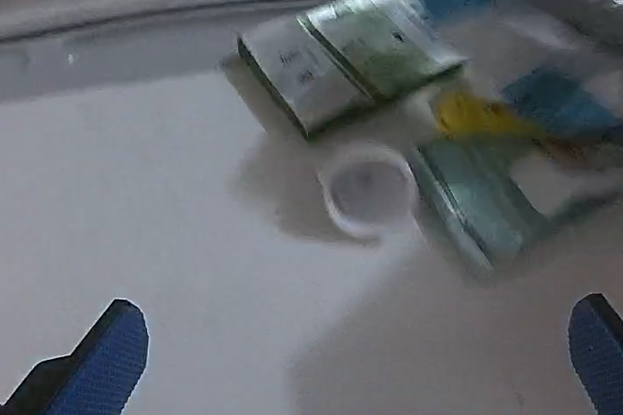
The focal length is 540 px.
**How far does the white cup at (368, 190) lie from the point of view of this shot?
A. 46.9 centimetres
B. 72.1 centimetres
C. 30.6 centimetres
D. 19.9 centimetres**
D

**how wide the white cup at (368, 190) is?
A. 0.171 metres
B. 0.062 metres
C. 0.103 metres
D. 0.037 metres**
D

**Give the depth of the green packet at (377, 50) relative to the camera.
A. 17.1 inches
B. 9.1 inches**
B

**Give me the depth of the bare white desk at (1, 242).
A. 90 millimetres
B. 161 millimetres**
B

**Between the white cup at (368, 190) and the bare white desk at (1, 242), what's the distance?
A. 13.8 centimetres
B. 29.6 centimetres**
A

